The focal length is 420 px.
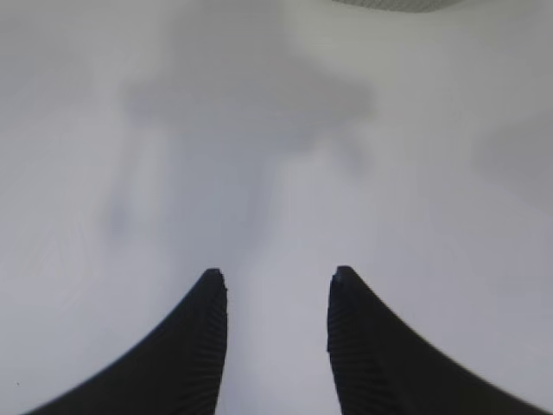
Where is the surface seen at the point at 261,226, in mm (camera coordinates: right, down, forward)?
(-12, 24, 291)

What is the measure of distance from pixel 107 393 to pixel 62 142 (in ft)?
0.875

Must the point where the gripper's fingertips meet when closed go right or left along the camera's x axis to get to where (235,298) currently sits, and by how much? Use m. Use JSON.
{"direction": "left", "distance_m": 0.028}

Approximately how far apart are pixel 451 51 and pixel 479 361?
210 mm

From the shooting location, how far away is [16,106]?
0.959ft

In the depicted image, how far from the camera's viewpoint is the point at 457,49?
11.19 inches

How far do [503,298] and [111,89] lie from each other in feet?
0.988

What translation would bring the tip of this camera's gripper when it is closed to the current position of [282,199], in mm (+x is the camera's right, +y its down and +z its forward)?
(4, -20, 169)

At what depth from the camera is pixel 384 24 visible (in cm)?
28.5

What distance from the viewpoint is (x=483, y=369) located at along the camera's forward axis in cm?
29.0

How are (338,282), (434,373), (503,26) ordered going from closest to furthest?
(434,373), (338,282), (503,26)

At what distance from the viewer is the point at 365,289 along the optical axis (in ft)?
0.328

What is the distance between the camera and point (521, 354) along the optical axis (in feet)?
0.949

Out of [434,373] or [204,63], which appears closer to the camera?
[434,373]

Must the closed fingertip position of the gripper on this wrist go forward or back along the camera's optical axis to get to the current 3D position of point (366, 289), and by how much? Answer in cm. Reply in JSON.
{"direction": "back", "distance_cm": 2.1}

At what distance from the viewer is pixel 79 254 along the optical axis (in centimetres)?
29.2

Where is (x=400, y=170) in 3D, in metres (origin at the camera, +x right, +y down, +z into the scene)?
(0.083, -0.014, 0.288)

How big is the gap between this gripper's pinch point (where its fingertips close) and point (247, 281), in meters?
0.176

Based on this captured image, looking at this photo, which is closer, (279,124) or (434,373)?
(434,373)

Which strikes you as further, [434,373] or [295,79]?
[295,79]

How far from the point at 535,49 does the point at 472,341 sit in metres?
0.200

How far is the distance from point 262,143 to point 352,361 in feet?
0.696

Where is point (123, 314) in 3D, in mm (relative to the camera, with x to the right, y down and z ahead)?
(-107, 85, 294)

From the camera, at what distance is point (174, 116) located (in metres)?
0.290

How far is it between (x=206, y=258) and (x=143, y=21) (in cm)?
16.7

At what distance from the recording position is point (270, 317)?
0.959 ft

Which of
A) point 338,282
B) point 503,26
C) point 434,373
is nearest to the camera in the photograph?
point 434,373
